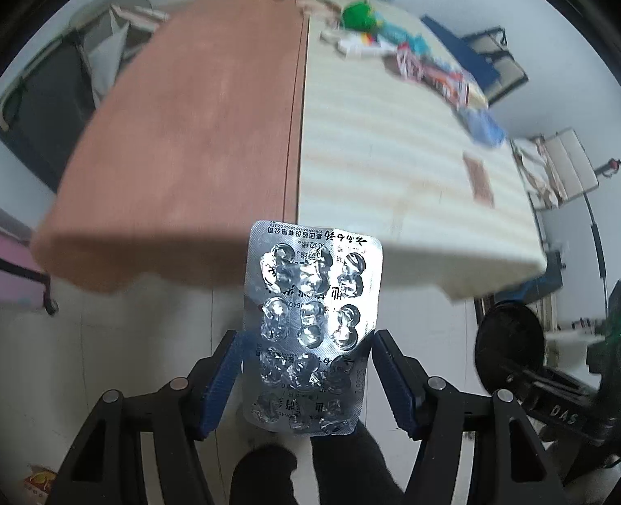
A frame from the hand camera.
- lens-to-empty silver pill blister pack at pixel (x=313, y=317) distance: 4 inches.
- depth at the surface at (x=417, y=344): 38 inches.
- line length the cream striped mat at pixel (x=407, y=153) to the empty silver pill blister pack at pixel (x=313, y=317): 10 inches.
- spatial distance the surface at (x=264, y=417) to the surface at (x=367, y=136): 11 inches.
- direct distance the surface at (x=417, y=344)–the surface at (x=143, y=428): 44 inches.
